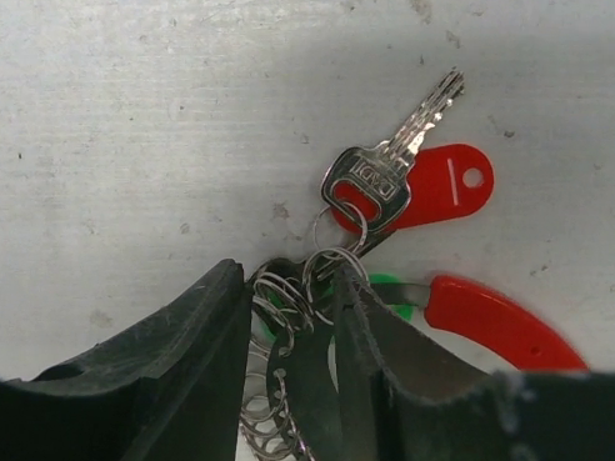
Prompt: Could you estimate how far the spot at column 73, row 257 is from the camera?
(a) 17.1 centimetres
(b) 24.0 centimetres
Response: a

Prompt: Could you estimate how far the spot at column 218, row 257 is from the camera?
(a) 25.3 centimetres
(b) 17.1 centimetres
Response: b

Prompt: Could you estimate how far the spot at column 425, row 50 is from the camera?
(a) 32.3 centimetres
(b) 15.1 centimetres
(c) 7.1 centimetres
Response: b

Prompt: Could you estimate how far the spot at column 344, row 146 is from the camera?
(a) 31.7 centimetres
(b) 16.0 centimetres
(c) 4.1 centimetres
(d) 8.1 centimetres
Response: b

